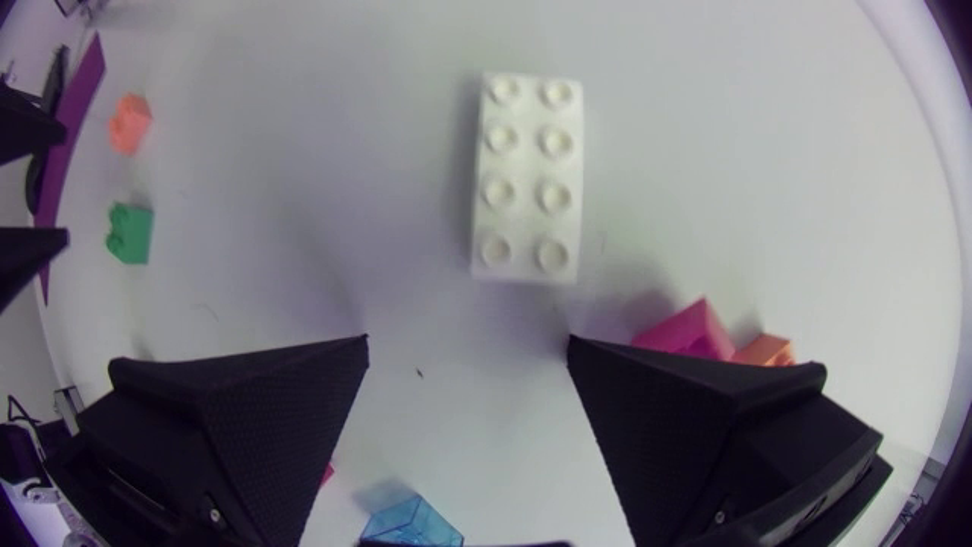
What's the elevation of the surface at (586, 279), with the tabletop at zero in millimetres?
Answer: 0 millimeters
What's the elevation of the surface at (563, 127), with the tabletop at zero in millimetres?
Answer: 19 millimeters
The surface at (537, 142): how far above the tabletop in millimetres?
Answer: 19 millimeters
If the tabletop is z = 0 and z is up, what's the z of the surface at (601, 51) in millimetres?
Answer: 0 millimeters
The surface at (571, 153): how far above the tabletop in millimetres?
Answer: 20 millimeters
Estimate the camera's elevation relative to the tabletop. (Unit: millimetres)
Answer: 112 millimeters
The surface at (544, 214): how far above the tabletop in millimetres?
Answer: 19 millimeters
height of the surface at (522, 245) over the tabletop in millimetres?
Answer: 19 millimeters
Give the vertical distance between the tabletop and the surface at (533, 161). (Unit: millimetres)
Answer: 19 millimeters
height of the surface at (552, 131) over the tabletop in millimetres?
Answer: 21 millimeters
